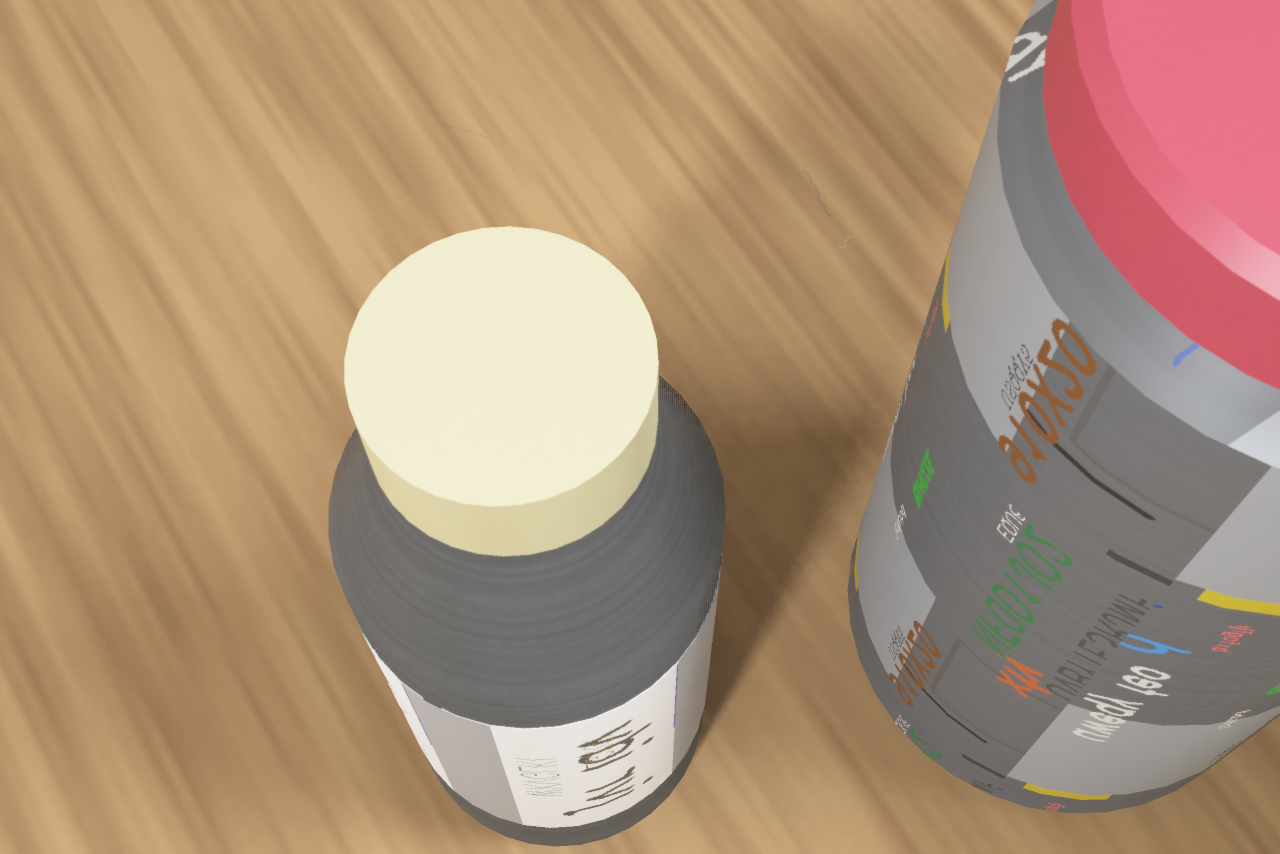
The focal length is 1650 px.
1. I need to know which is nearer the camera, the spot at pixel (262, 551) or the bottle at (529, 532).
The bottle at (529, 532).
2. What's the depth of the spot at pixel (858, 851) in this frame? Round it. Don't use digits.
Twenty-six centimetres.
3. Determine the distance from the spot at pixel (1120, 807) to the spot at pixel (559, 483). Round it. Don't use digits.
Fourteen centimetres.
